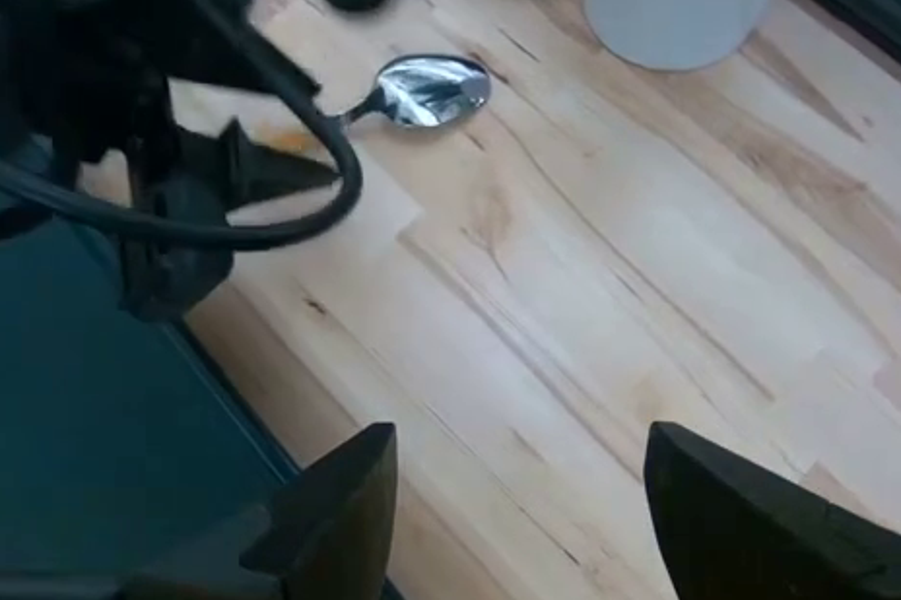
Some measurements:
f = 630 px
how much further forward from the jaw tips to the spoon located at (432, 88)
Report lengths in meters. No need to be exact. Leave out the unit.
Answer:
0.27
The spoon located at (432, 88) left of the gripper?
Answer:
Yes
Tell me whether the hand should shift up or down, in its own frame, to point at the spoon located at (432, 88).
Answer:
up
